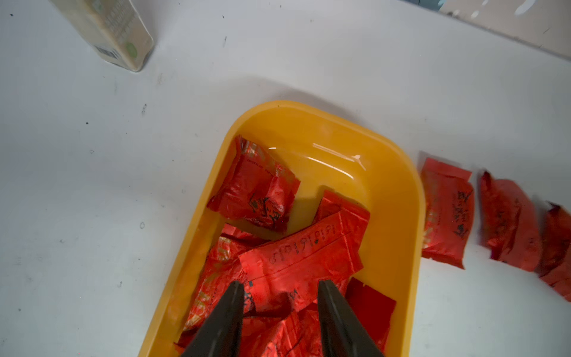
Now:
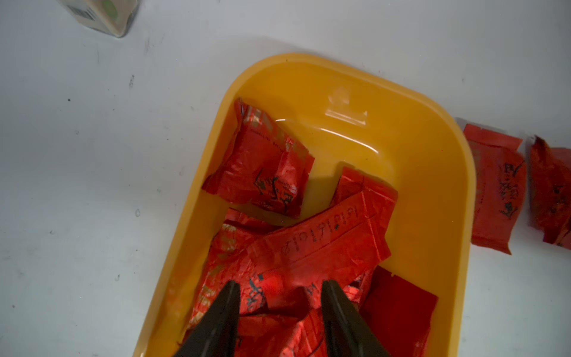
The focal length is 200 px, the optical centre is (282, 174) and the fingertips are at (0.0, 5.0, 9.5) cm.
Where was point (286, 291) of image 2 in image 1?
[272, 296]
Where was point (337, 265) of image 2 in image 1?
[316, 275]
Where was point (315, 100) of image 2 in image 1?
[302, 133]
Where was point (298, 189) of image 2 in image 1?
[285, 208]
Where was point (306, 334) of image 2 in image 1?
[288, 332]
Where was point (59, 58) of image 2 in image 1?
[81, 86]
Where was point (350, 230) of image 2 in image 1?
[328, 245]
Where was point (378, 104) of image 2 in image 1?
[353, 141]
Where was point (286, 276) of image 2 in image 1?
[272, 283]
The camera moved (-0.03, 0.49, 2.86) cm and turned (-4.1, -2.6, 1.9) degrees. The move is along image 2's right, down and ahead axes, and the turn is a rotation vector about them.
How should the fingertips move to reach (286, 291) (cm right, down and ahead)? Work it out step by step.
In image 1: (272, 296)
Lens distortion: small, but non-square pixels can throw off triangulation
Depth ~ 12.9 cm
Right of the camera ~ 0.3 cm
Down from the camera ~ 7.0 cm
From the fingertips = (right, down, depth) - fingertips = (0.3, 7.0, 12.9) - (0.0, 5.0, 9.5) = (0.3, 2.0, 3.4) cm
Between the fingers? no
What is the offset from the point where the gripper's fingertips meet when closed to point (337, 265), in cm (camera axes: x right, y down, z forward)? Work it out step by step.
In image 1: (316, 275)
Lens distortion: small
Without the rotation = (316, 275) rotated by (4.1, 2.6, -1.9) degrees = (327, 257)
Shift in x = 327 - 337 = -10 px
Pixels from centre = 327 - 282 = 45 px
Depth = (focal length * move right - pixels from centre * move ahead) / shift = (200 * (-0.03) - 45 * 2.86) / (-10) = (-6 - 128.7) / (-10) = -134.7 / (-10) = 13.5 cm
Right of the camera ~ 3.7 cm
Down from the camera ~ 5.7 cm
From the fingertips = (right, down, depth) - fingertips = (3.7, 5.7, 13.5) - (0.0, 5.0, 9.5) = (3.7, 0.7, 4.0) cm
Between the fingers? no
